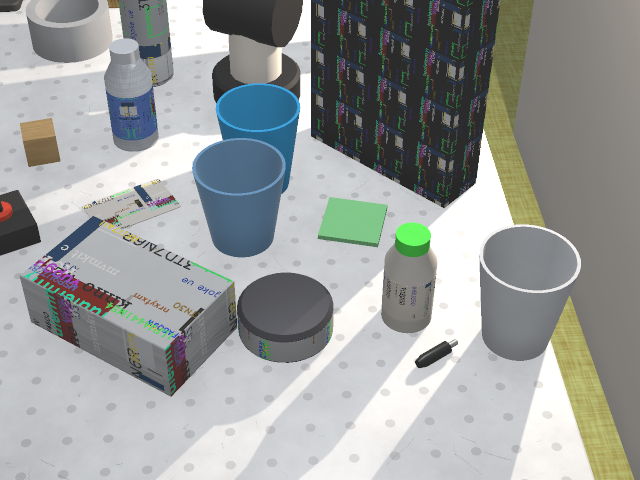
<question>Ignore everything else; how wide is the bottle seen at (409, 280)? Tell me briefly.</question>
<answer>0.044 m, roughly.</answer>
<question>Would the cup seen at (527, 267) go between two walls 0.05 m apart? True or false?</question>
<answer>false</answer>
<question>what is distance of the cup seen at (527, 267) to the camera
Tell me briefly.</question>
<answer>Roughly 0.941 m from the viewpoint.</answer>
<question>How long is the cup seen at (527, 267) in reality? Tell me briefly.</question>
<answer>0.116 m or so.</answer>
